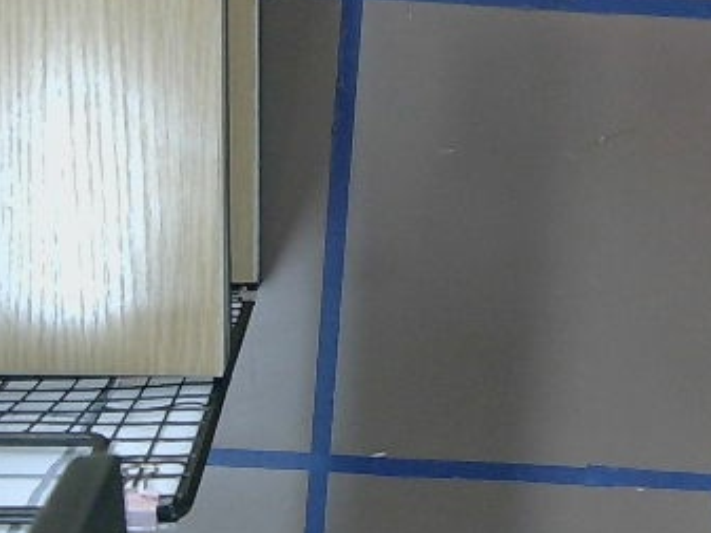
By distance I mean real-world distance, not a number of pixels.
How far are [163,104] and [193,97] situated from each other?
1.2 centimetres

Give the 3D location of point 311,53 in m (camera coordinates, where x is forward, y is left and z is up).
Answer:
(0.463, 0.021, 0.102)

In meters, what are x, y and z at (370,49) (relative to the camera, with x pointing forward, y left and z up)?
(0.465, -0.007, 0.104)

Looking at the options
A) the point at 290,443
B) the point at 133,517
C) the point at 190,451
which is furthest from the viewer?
the point at 290,443

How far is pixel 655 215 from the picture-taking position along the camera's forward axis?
19.00 inches

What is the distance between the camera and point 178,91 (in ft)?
1.299

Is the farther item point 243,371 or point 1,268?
point 243,371

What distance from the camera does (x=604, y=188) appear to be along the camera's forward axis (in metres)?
0.480

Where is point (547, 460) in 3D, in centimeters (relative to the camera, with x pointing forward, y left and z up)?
(50.1, -9.8, -9.9)

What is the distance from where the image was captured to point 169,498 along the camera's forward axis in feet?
1.022

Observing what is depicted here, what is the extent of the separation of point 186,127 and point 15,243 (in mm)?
83

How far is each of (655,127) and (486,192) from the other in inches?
3.45

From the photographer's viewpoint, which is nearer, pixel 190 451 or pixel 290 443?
pixel 190 451

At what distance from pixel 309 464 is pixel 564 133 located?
209 millimetres

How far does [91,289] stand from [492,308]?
197 mm

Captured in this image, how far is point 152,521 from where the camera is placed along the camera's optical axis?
308 mm

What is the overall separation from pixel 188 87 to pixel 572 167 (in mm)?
194

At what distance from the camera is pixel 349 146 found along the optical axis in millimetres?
472

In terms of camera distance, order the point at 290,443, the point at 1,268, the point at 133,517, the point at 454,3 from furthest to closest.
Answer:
1. the point at 290,443
2. the point at 454,3
3. the point at 1,268
4. the point at 133,517

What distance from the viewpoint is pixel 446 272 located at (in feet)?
1.589

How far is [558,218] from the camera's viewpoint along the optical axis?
482mm

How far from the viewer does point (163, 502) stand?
0.310m

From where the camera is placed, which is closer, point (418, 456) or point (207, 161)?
point (207, 161)
